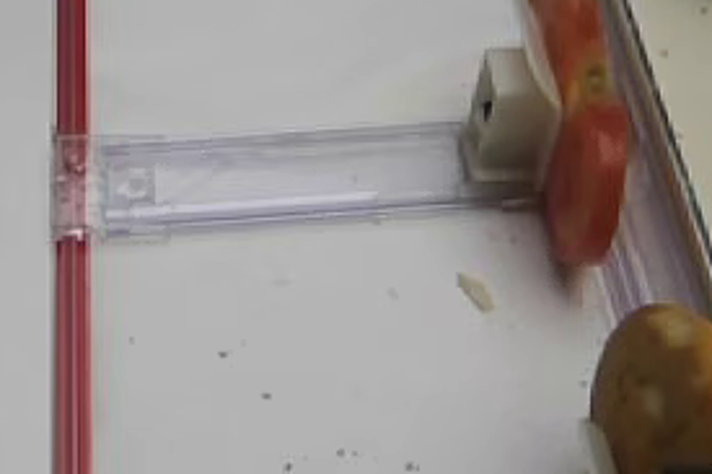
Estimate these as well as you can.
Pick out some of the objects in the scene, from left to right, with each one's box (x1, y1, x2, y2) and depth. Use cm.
clear plastic strip: [54, 122, 533, 238]; 40.9 cm
tomato slice: [544, 98, 634, 267]; 34.7 cm

